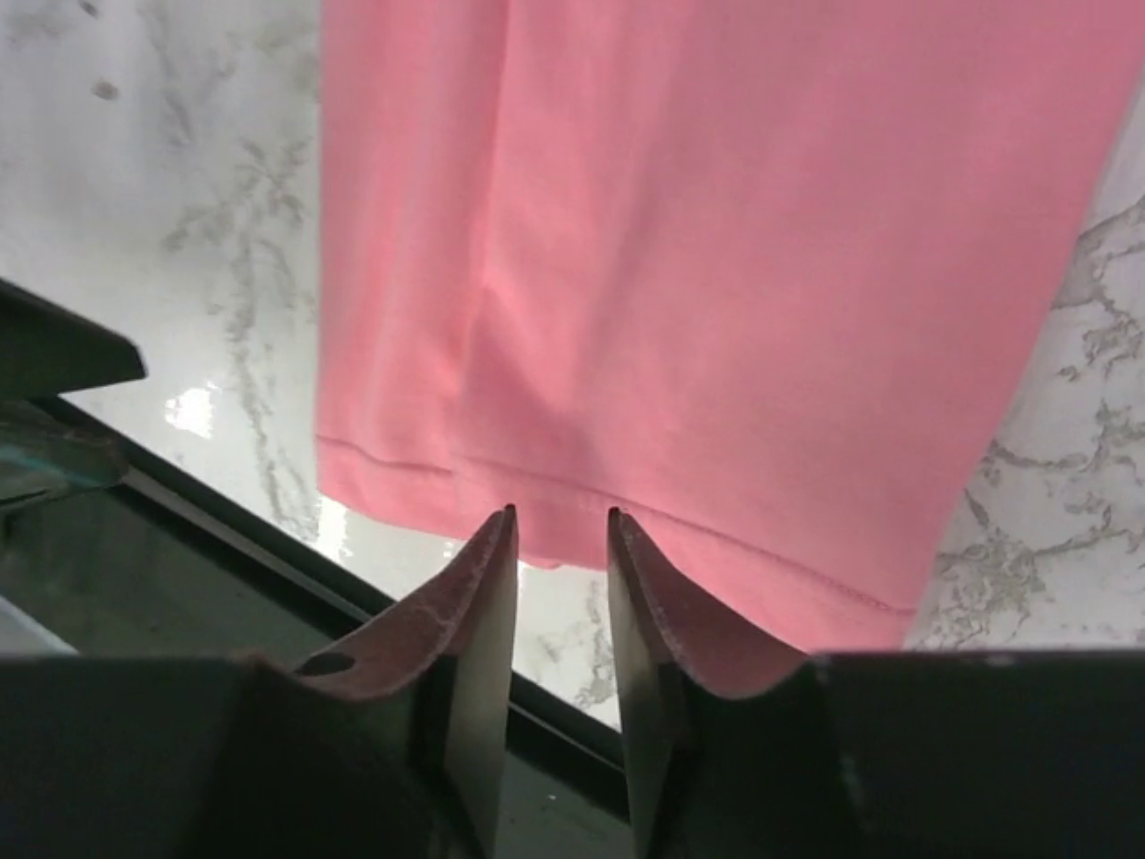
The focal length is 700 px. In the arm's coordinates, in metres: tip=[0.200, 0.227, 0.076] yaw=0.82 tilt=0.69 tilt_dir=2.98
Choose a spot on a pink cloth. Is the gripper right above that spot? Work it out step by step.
Pink cloth: at (709, 267)
Going straight down, the gripper lands at: (647, 447)
Gap right in the picture ≈ 0.014 m
Gap up in the picture ≈ 0.050 m
Picture right, in the arm's axes = (cos(yaw), sin(yaw)) = (cos(0.82), sin(0.82)) = (0.682, 0.731)
Picture up, in the arm's axes = (-sin(yaw), cos(yaw)) = (-0.731, 0.682)
Move = gap right · picture right + gap up · picture up = 0.014 · (0.682, 0.731) + 0.050 · (-0.731, 0.682) = (-0.027, 0.044) m
Target = tip + move = (0.200, 0.227) + (-0.027, 0.044) = (0.173, 0.271) m
Length of the move = √((-0.027)² + 0.044²) = 0.052 m
Lined up (within 0.02 m)? 0.052 ≥ 0.02, so no
